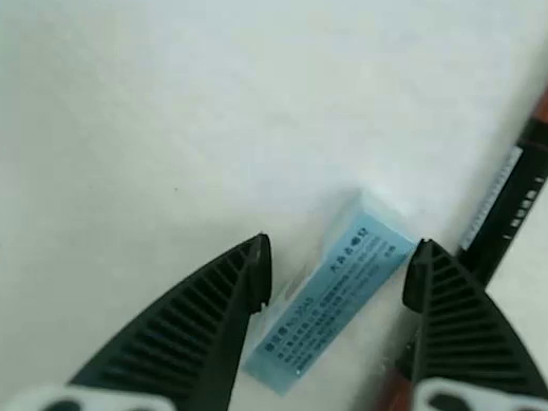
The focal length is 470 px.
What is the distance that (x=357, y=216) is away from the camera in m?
0.123

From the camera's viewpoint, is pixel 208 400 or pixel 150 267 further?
pixel 150 267

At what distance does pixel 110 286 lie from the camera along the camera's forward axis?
0.162 metres

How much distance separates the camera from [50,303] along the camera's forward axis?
0.552ft

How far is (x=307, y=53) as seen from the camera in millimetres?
129

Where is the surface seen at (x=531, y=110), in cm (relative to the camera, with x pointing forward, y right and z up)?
(11.9, 6.6, 2.5)

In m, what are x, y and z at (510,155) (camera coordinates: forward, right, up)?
(0.119, 0.061, 0.013)

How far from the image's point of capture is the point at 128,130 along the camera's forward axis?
14.4 centimetres

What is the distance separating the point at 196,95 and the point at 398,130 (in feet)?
0.189

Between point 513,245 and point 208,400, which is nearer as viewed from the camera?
point 208,400

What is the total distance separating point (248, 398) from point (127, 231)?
0.069m

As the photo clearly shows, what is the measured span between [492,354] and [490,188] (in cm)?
5.2

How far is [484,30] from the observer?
118mm

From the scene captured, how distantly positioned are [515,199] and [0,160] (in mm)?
154

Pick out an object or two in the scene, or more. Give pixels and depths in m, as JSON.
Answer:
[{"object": "pen", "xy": [544, 143], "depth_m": 0.113}, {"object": "pale blue eraser", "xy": [321, 302], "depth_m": 0.134}, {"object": "brown-and-black pencil", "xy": [523, 176], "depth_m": 0.116}]

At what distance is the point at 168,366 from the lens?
9.0 cm

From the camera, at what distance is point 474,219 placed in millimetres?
128
